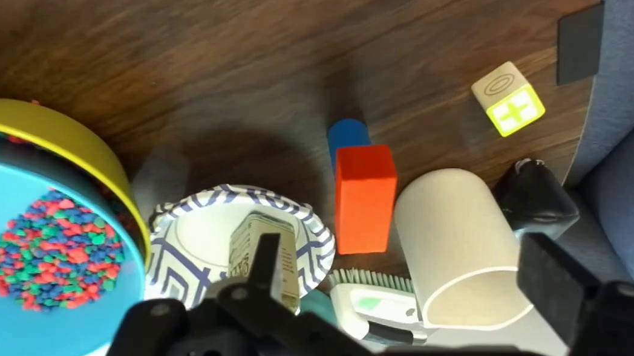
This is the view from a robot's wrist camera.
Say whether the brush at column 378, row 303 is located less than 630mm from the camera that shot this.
yes
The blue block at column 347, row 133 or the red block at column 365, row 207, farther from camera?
Looks like the blue block.
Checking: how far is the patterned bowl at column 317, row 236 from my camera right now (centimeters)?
Around 32.9cm.
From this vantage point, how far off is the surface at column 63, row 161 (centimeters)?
I'd estimate 26.1cm.
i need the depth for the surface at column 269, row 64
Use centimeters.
About 27.7cm from the camera.
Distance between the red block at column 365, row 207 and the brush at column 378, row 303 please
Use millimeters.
215mm
